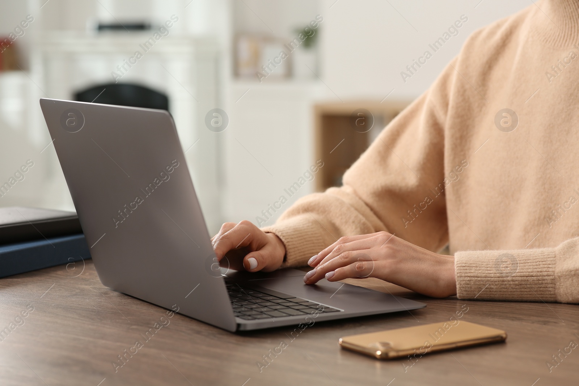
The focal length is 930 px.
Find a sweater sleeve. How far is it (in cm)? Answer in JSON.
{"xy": [382, 186], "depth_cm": 121.2}
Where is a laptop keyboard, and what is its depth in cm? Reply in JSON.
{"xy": [270, 305], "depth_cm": 83.7}
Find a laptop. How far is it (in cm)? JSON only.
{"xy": [173, 228], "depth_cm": 78.8}
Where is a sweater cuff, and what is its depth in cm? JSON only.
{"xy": [506, 275], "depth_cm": 91.4}
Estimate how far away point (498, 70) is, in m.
1.215
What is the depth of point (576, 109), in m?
1.126
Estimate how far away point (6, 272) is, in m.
1.016
